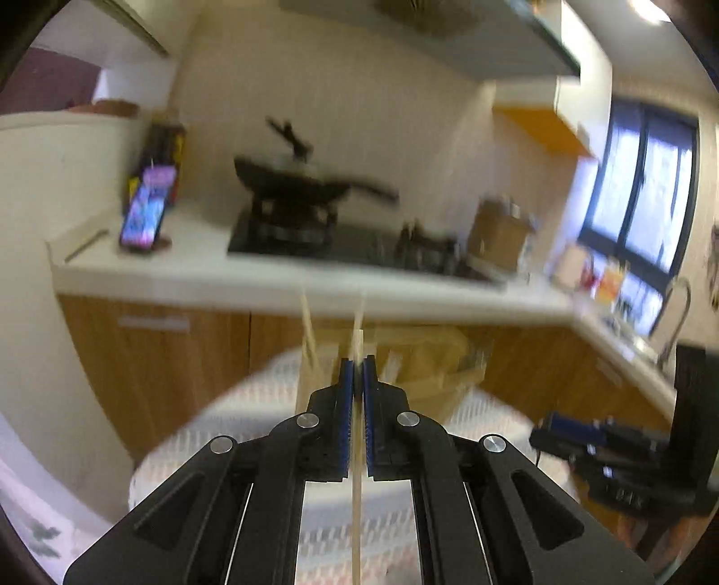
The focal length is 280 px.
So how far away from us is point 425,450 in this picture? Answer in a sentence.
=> Relative to the camera, point 425,450 sits at a depth of 6.5 centimetres.
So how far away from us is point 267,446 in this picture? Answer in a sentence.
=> Relative to the camera, point 267,446 sits at a depth of 6.6 centimetres.
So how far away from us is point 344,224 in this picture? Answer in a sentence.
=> Relative to the camera, point 344,224 sits at a depth of 87.1 centimetres.
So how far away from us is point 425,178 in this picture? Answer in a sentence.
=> Relative to the camera, point 425,178 sits at a depth of 102.4 centimetres.
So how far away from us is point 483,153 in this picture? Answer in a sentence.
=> Relative to the camera, point 483,153 sits at a depth of 103.4 centimetres.
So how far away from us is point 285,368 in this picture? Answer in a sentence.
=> Relative to the camera, point 285,368 sits at a depth of 40.7 centimetres.
